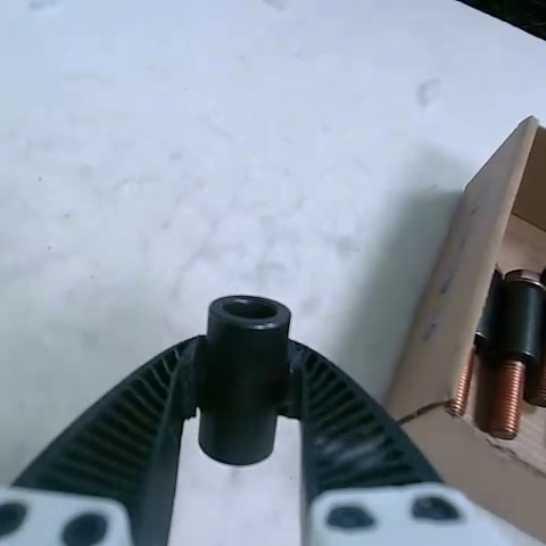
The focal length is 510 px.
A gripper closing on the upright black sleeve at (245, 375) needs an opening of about 2.0 cm.
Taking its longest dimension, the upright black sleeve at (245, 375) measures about 4.2 cm.
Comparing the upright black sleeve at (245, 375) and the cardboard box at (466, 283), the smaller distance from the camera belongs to the upright black sleeve.
